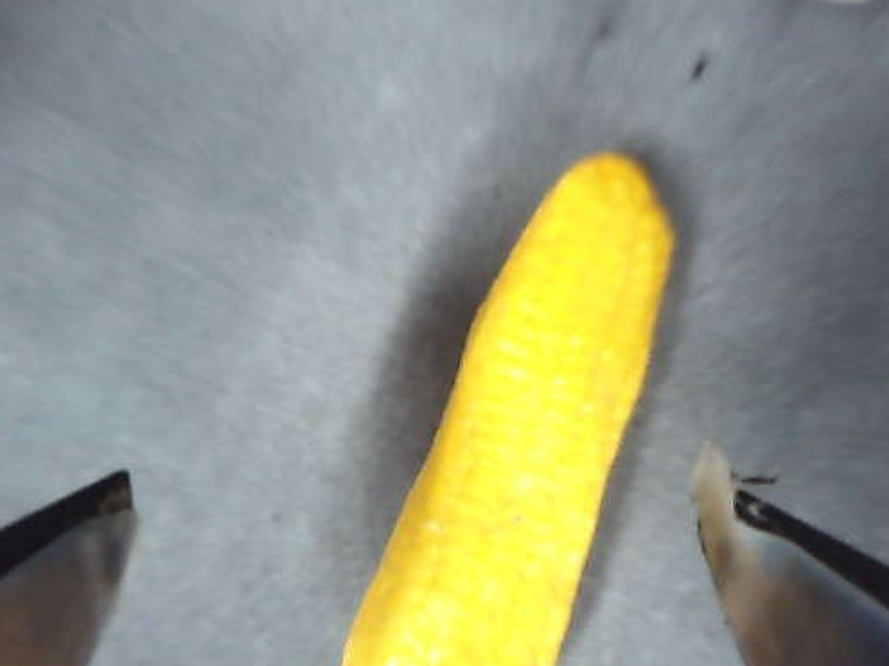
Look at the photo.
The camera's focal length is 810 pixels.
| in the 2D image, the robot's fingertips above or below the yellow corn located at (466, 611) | above |
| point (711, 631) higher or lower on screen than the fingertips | lower |
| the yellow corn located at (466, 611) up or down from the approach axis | down |
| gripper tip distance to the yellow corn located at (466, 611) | 1.5 inches |
